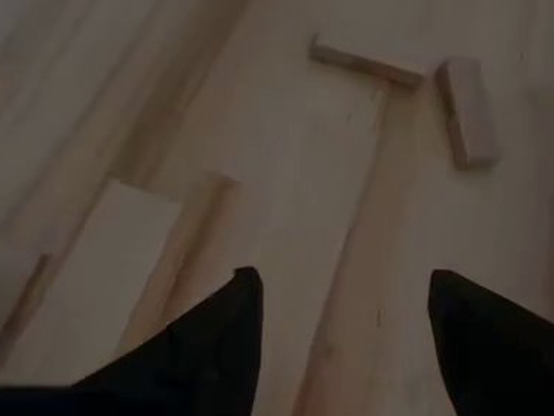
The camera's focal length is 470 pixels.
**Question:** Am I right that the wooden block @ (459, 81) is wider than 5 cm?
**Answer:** No.

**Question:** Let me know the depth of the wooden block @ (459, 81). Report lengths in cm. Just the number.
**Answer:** 31.3

